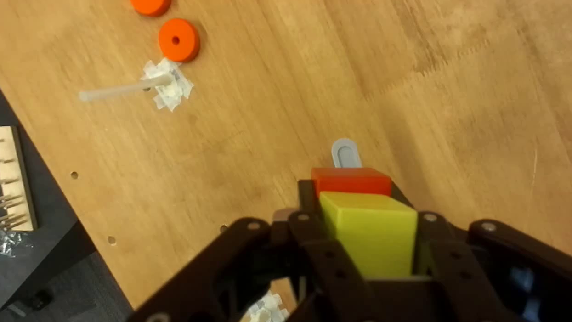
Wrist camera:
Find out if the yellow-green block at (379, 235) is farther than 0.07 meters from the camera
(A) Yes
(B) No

A

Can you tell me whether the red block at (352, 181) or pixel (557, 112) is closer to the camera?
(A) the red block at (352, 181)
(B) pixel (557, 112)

A

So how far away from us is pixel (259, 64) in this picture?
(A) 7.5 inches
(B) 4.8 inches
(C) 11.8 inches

C

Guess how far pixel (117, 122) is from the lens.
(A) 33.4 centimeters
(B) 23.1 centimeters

A

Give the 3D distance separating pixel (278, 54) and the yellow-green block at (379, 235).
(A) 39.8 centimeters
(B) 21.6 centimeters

B

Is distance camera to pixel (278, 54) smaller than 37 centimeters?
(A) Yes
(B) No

A

